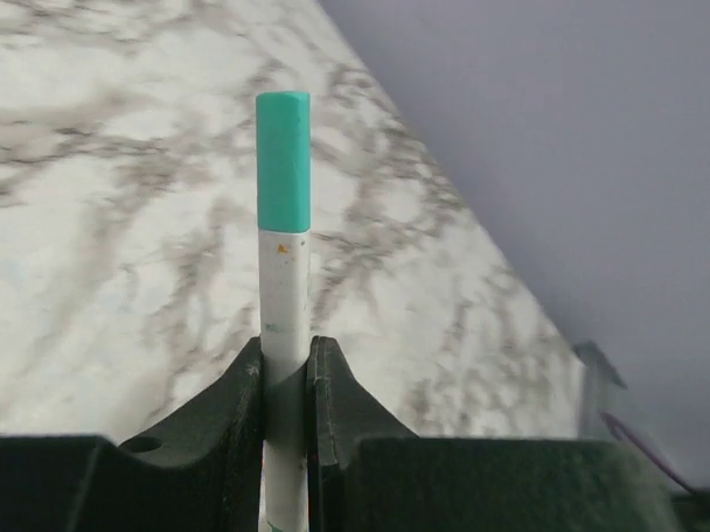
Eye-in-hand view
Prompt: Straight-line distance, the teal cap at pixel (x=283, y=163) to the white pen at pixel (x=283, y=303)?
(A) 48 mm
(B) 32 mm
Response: (B)

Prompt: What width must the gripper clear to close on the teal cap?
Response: 11 mm

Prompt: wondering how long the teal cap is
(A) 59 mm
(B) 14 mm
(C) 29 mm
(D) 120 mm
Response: (C)

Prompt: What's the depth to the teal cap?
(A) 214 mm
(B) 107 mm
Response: (B)

